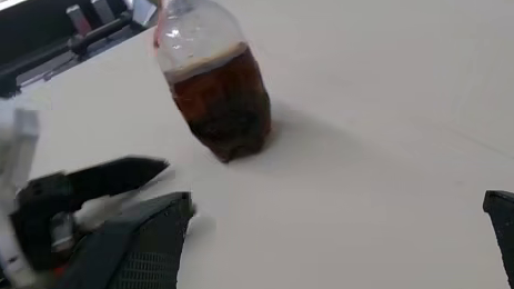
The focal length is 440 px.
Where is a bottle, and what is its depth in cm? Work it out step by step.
Pixel: (204, 55)
Opposite edges: (165, 77), (244, 39)
Apparent size = √((244 − 165)² + (77 − 39)²) = 88 px
Physical size ≈ 6.5 cm
Depth = focal length × physical size / apparent size = 440 × 6.5 / 88 = 32.5 cm
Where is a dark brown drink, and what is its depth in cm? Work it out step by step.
Pixel: (222, 99)
Opposite edges: (188, 122), (265, 91)
Apparent size = √((265 − 188)² + (122 − 91)²) = 83 px
Physical size ≈ 6.5 cm
Depth = focal length × physical size / apparent size = 440 × 6.5 / 83 = 34.5 cm
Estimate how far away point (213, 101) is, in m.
0.330
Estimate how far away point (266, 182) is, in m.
0.348
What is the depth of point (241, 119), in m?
0.344
